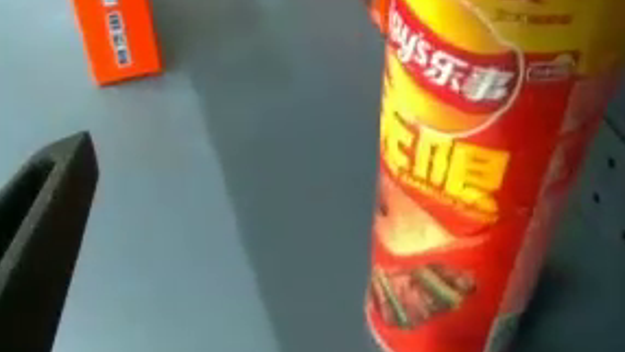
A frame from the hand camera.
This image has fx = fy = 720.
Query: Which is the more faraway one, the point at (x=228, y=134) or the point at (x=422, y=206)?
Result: The point at (x=228, y=134)
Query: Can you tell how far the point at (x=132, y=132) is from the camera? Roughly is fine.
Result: 40 cm
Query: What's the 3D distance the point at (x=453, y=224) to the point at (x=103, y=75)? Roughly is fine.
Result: 26 cm
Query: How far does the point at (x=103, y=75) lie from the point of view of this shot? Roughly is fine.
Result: 42 cm
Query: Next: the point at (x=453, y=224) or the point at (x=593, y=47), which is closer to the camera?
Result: The point at (x=593, y=47)
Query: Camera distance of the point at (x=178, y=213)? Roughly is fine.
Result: 37 cm
